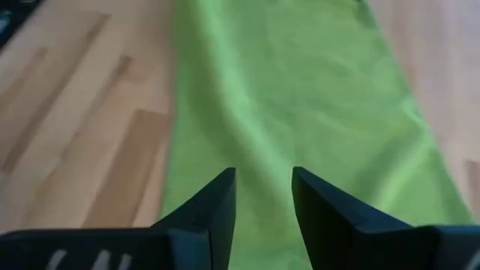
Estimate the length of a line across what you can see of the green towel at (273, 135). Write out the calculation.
Actual size: about 27.6 cm
Edges: (175, 135), (431, 135)
Size in pixels = 431 - 175 = 256 px
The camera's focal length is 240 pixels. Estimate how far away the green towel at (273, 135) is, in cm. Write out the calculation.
Distance from the camera = focal length * actual size / size in pixels = 240 * 27.6 / 256 = 25.9 cm
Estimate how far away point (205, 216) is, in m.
0.062
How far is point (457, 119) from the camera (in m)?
0.271
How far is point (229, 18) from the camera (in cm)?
31.7
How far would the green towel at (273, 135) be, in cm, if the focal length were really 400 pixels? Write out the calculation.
Distance from the camera = focal length * actual size / size in pixels = 400 * 27.6 / 256 = 43.1 cm
